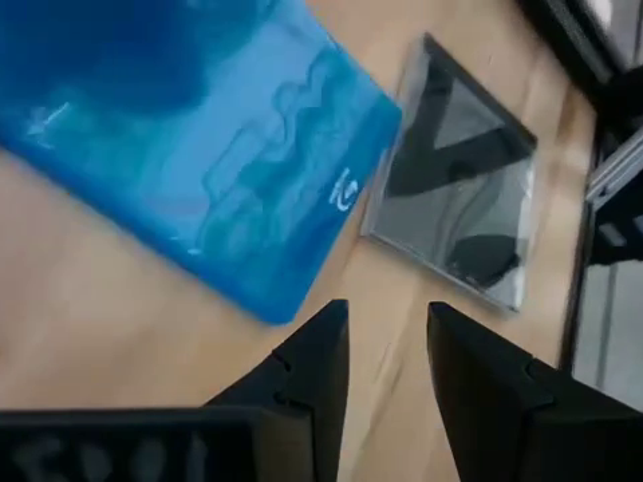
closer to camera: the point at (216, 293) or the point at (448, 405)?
The point at (448, 405)
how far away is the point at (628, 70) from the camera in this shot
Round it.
15 in
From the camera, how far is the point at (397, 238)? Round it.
10 in
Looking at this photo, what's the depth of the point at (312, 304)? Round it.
8 in
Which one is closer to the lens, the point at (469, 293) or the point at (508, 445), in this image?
The point at (508, 445)
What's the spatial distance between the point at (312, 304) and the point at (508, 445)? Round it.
6 in
